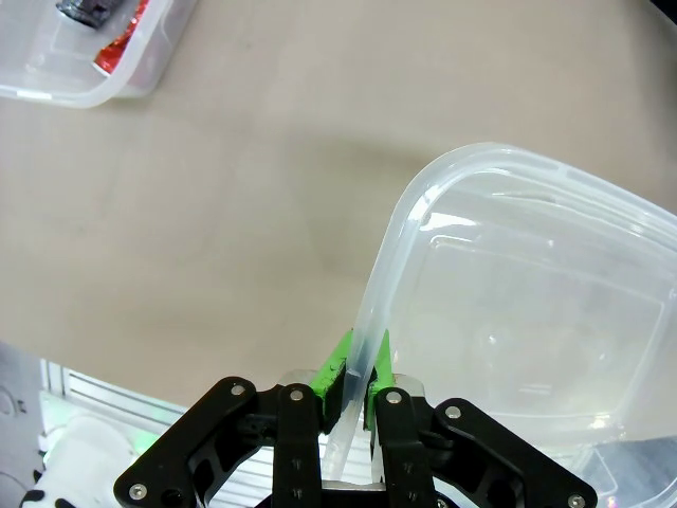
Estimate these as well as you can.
From the viewpoint of this photo, the surface at (350,114) is thirty centimetres away.
The camera sees the surface at (277,225) at a depth of thirty-one centimetres.
When the surface at (252,432) and the surface at (208,289) are compared by distance to the camera, the closer is the surface at (252,432).
The camera is separated from the surface at (630,44) by thirty centimetres.
The estimated depth of the surface at (61,191) from the camera is twenty-nine centimetres.
The picture puts the surface at (211,369) at a depth of thirty-four centimetres.
